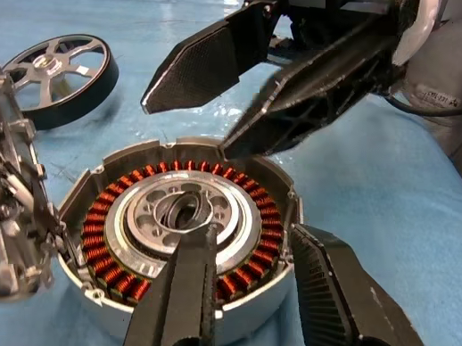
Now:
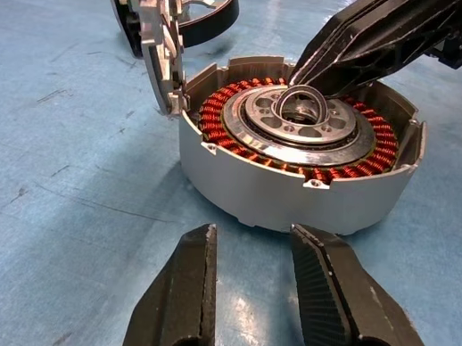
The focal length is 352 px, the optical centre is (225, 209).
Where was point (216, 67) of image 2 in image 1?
[90, 172]
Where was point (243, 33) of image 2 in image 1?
[130, 85]
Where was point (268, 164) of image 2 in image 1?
hidden
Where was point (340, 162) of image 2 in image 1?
[232, 266]
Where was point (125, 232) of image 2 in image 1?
out of view
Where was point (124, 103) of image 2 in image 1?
hidden
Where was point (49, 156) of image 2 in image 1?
out of view
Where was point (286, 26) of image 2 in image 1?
hidden
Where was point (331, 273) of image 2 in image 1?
on the gripper
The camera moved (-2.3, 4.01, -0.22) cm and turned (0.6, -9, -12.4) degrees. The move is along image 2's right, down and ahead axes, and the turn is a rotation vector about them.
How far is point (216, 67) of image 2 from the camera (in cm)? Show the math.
Same point in image 1: (90, 172)
Lens distortion: small
Corrected for the turn = (90, 172) rotated by (-0.6, 9, 12.4) degrees = (160, 156)
Shift in y = 156 - 67 = 89 px
Pixels from centre = 156 - 209 = -53 px
Depth = (focal length * move down - pixels from centre * move ahead) / shift = (352 * 4.01 - (-53) * (-0.22)) / 89 = (1411.52 - 11.66) / 89 = 1399.86 / 89 = 15.7 cm
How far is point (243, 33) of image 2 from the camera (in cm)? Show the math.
Same point in image 1: (130, 85)
Lens distortion: small
Corrected for the turn = (130, 85) rotated by (-0.6, 9, 12.4) degrees = (215, 81)
Shift in y = 81 - 33 = 48 px
Pixels from centre = 81 - 209 = -128 px
Depth = (focal length * move down - pixels from centre * move ahead) / shift = (352 * 4.01 - (-128) * (-0.22)) / 48 = (1411.52 - 28.16) / 48 = 1383.36 / 48 = 28.8 cm
